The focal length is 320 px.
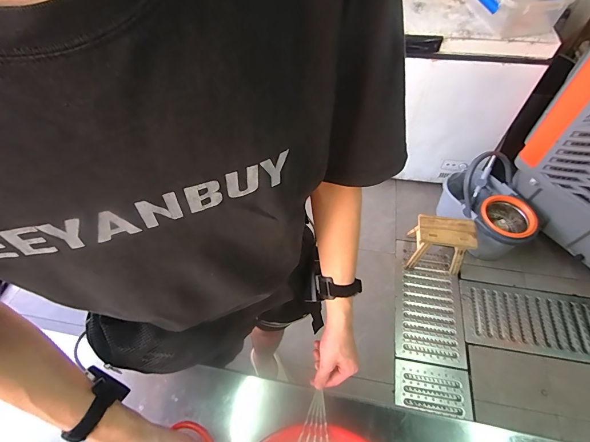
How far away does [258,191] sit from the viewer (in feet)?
0.922

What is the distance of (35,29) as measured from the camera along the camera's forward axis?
0.463 feet

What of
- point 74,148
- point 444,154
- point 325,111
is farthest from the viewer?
point 444,154

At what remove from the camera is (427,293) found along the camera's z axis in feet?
4.841

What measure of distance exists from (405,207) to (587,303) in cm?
87.0

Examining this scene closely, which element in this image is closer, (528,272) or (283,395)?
(283,395)

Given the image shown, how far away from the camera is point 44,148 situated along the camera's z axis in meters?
0.183

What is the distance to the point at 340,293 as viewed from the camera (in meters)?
0.489

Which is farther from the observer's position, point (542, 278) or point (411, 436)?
point (542, 278)

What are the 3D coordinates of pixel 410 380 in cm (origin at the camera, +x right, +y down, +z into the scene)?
(45.9, 63.3, 127.9)

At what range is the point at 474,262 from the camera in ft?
5.079

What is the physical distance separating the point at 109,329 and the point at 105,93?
1.209 ft

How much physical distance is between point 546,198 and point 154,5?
1.644 metres

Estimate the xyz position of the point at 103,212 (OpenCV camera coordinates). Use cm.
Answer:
(-13.7, -0.6, 23.2)

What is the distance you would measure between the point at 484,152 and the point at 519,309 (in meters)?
0.714

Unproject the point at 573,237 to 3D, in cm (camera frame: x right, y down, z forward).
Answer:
(116.9, 7.1, 135.7)

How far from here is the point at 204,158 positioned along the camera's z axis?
8.97 inches

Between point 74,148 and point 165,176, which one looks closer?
point 74,148

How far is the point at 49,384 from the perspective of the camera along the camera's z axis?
37.6 cm

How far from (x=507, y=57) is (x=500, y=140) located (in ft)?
1.276

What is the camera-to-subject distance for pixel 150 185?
0.229 meters

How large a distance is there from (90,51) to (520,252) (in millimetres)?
1840

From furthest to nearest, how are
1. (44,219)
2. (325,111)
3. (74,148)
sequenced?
(325,111), (44,219), (74,148)
